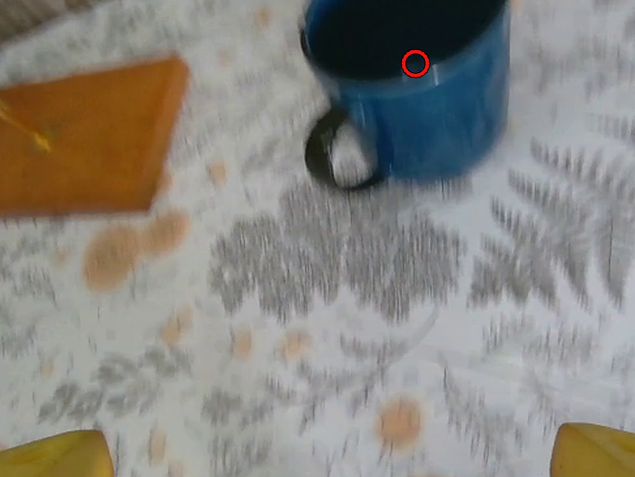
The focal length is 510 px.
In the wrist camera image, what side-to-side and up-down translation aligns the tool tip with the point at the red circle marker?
4.8 cm to the right, then 5.1 cm up
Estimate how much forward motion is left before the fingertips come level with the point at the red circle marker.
21.7 cm
